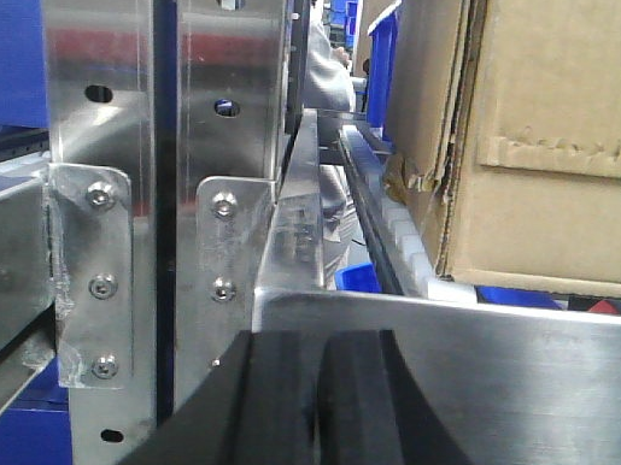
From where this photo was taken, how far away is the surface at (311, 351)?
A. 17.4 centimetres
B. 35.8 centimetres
A

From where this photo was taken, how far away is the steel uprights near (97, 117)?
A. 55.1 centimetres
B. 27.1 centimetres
B

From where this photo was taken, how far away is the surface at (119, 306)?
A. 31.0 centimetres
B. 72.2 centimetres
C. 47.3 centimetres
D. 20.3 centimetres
A

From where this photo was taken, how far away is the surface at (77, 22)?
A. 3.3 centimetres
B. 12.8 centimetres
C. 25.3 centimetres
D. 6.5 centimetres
C

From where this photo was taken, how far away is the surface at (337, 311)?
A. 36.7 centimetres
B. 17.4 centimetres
B

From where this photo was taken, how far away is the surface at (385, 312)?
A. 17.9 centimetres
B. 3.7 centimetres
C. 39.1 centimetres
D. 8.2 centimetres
A

